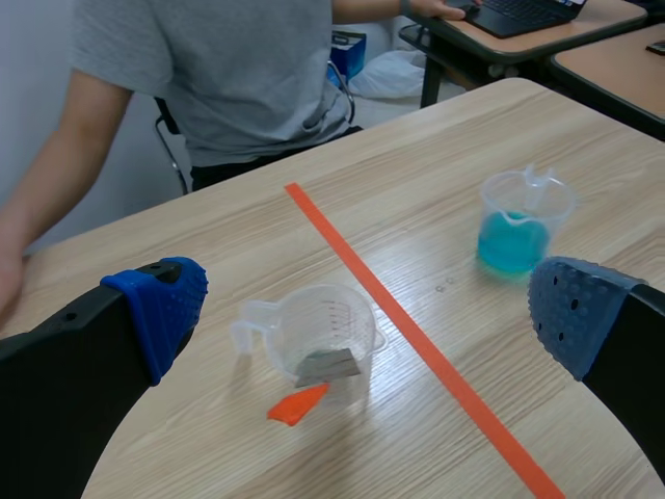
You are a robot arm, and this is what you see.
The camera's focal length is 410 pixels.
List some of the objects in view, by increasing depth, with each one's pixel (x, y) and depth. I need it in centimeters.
1. orange tape strip: [510, 449]; 34.6 cm
2. clear plastic measuring cup: [309, 320]; 38.7 cm
3. clear plastic measuring cup: [524, 211]; 49.0 cm
4. black chair: [165, 116]; 90.4 cm
5. blue box: [348, 50]; 216.7 cm
6. white plastic bag: [392, 74]; 220.2 cm

